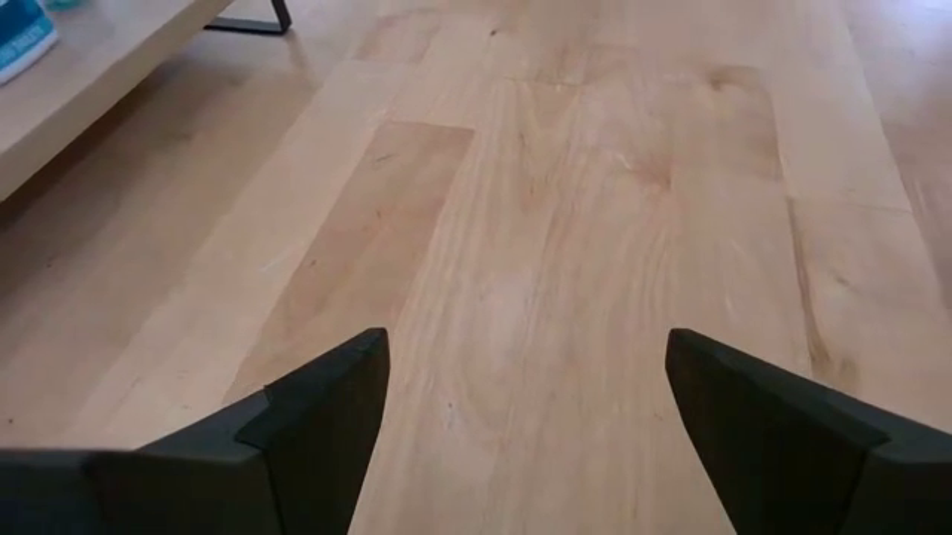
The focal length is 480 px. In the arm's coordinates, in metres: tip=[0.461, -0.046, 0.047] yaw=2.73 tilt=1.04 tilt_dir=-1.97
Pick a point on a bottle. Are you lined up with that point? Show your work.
Bottle: at (27, 31)
Spot straight below the gripper: (515, 434)
Gap right in the picture ≈ -0.203 m
Gap up in the picture ≈ 0.153 m
Picture right, in the arm's axes = (cos(yaw), sin(yaw)) = (cos(2.73), sin(2.73)) = (-0.916, 0.400)
Picture up, in the arm's axes = (-sin(yaw), cos(yaw)) = (-0.400, -0.916)
Move = gap right · picture right + gap up · picture up = -0.203 · (-0.916, 0.400) + 0.153 · (-0.400, -0.916) = (0.125, -0.221) m
New position = tip + move = (0.461, -0.046) + (0.125, -0.221) = (0.586, -0.267) m
Length of the move = √(0.125² + (-0.221)²) = 0.254 m
Lined up (within 0.02 m)? 0.254 ≥ 0.02, so no
